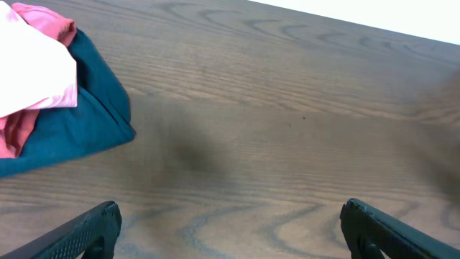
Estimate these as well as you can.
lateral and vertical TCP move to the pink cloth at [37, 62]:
left by 20 cm / up by 3 cm
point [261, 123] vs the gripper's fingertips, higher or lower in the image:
higher
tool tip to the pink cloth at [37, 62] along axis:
18 cm
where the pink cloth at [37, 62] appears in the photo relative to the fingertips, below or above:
above
